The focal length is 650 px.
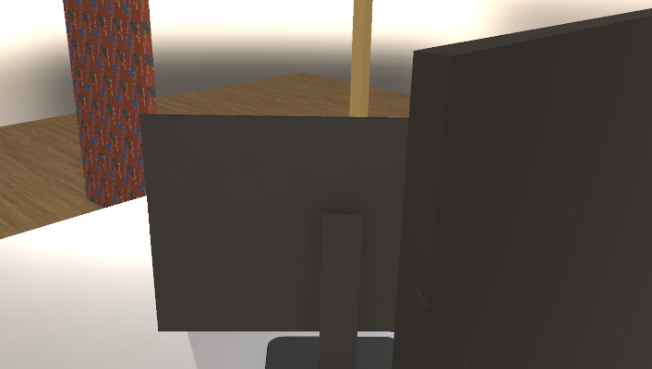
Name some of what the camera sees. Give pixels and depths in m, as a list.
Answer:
- monitor (283, 243): 0.919 m

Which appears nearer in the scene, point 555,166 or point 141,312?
point 555,166

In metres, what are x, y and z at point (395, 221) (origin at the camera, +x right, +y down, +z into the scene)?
(0.098, 0.053, 0.912)

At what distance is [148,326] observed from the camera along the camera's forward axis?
3.658 ft

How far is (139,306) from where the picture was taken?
3.847ft

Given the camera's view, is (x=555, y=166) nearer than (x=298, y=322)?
Yes

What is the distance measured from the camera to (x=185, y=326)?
96.4cm

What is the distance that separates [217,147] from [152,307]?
441 millimetres

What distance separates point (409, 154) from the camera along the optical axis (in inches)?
12.50

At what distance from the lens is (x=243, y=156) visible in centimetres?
87.2

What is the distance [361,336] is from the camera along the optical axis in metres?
1.099

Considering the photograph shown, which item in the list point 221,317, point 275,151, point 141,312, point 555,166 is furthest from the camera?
point 141,312

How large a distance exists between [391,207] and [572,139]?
49.1 cm

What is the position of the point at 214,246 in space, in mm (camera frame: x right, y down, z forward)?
(-157, 88, 919)

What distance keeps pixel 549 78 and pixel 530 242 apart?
4.19 inches

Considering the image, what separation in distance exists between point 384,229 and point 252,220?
0.186 m

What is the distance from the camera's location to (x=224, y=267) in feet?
3.053

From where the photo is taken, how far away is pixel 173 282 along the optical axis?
937 millimetres
